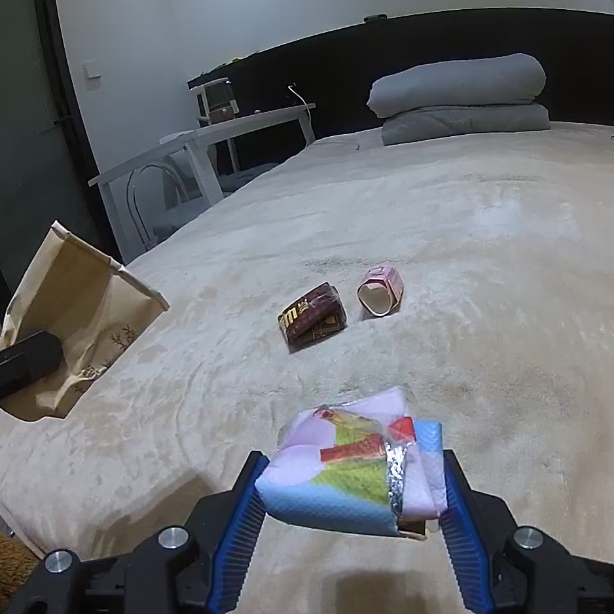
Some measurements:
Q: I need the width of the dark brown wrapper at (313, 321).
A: About 5.5 cm.
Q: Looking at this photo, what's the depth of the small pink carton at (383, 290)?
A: Around 32.2 cm.
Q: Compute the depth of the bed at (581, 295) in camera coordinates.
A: It's about 30.6 cm away.
